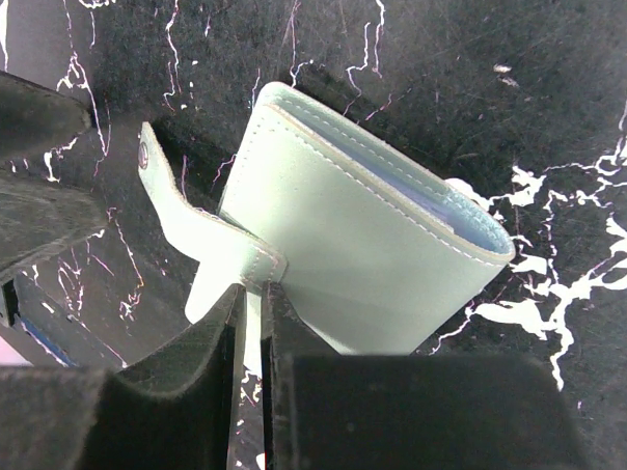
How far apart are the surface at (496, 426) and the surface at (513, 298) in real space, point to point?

10.6 centimetres

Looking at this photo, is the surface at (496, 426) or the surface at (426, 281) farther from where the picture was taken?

the surface at (426, 281)

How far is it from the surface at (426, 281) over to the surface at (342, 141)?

4.4 centimetres

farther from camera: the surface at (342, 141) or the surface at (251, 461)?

the surface at (251, 461)

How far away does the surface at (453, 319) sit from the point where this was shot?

14.2 centimetres

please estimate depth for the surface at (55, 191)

11.7 centimetres

